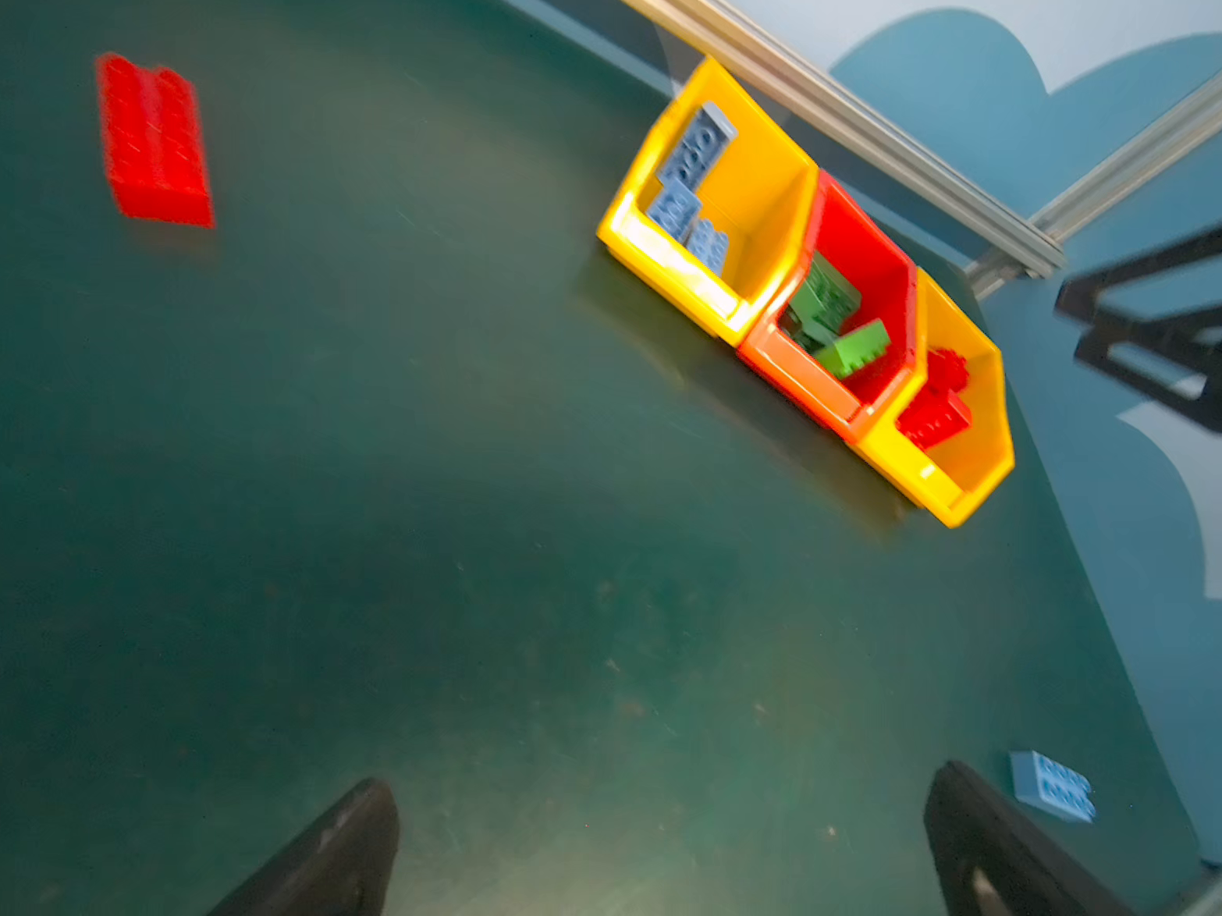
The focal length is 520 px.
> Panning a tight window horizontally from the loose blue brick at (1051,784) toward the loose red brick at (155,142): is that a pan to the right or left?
left
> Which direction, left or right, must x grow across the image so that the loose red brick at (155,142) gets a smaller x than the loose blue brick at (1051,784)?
right
